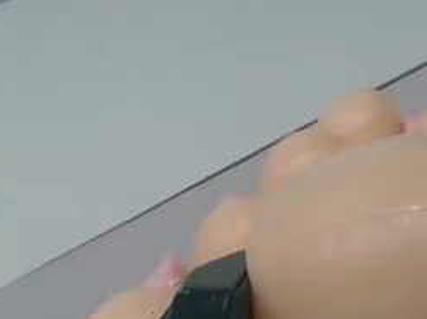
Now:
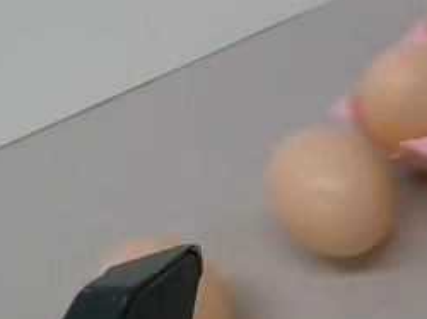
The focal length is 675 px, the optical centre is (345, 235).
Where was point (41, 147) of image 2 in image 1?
out of view
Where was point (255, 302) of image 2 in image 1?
out of view
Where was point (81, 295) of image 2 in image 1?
on the gripper
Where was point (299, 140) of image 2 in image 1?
out of view
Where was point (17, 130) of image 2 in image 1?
out of view
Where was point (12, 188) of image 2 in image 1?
out of view
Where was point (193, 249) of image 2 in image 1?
on the gripper
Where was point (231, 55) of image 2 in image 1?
out of view
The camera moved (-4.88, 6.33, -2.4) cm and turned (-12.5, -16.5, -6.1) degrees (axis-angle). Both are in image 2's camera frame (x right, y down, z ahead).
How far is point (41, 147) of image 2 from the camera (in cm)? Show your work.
Match in image 1: out of view, so can't triangulate
Estimated depth ≈ 28.9 cm
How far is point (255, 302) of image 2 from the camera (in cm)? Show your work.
Match in image 1: out of view, so can't triangulate
Estimated depth ≈ 21.0 cm
